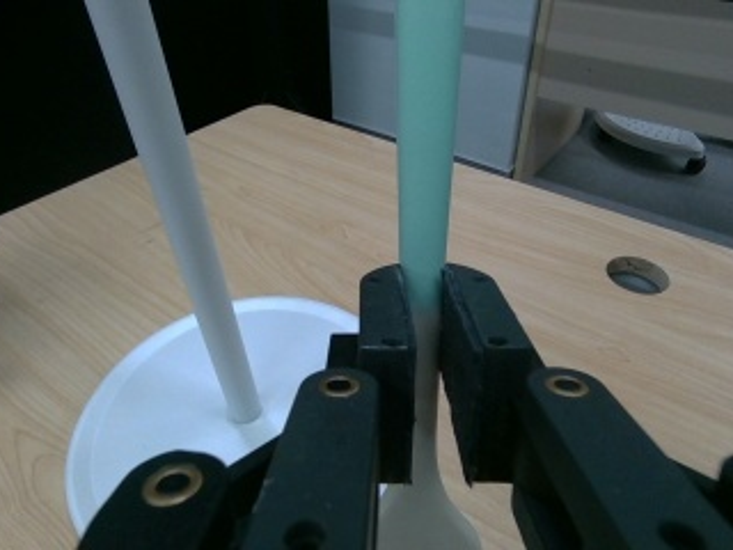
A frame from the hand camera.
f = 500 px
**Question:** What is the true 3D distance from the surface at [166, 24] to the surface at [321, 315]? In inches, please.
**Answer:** Around 61.2 in

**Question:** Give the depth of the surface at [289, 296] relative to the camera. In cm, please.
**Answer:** Around 40.9 cm

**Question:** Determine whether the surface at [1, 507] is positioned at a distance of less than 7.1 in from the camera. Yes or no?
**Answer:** No

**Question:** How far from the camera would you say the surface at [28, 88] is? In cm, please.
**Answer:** Around 136.2 cm

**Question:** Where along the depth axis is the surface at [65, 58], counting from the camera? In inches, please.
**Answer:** Around 55.3 in

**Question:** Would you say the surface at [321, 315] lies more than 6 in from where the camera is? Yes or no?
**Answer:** Yes

